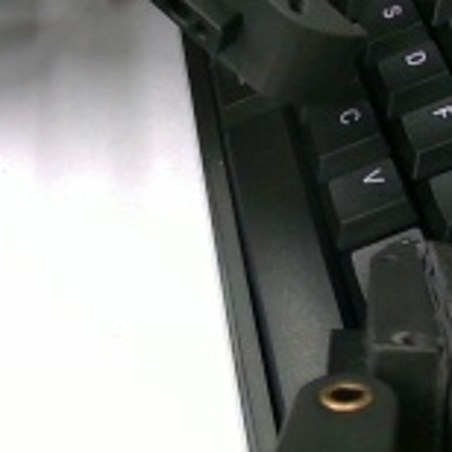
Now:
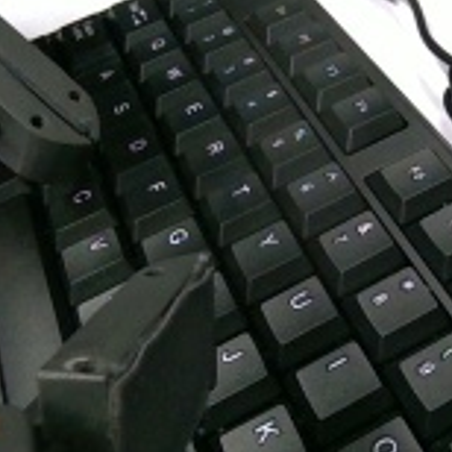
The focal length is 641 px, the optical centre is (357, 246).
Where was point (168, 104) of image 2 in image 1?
[450, 9]
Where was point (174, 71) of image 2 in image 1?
out of view
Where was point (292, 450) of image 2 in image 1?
out of view
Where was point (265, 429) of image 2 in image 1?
out of view
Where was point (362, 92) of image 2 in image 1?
out of view
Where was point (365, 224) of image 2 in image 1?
out of view
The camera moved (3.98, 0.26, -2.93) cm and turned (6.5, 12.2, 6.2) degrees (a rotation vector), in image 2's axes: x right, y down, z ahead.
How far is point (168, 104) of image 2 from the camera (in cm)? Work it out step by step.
In image 1: (450, 9)
Lens distortion: small
Without the rotation = (450, 9) rotated by (-6.5, -12.2, -6.2) degrees = (291, 89)
Parallax in x = 291 - 168 = 123 px
Pixels from centre = 291 - 357 = -66 px
Depth = (focal length * move right - pixels from centre * move ahead) / parallax = (641 * 3.98 - (-66) * (-2.93)) / 123 = (2551.18 - 193.38) / 123 = 2357.8 / 123 = 19.2 cm
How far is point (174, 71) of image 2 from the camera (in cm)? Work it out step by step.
In image 1: out of view, so can't triangulate
Depth ~ 19.8 cm
